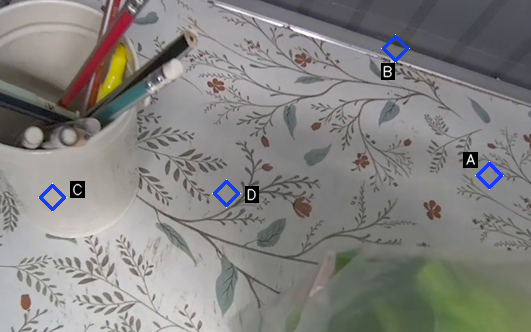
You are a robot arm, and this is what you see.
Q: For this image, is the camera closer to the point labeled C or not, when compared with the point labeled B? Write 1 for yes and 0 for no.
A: 1
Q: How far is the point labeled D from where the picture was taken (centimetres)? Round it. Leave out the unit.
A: 34
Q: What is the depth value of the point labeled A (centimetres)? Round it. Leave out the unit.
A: 41
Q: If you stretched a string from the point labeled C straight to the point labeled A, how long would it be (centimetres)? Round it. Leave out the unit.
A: 37
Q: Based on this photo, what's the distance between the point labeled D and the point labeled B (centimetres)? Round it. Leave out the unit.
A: 24
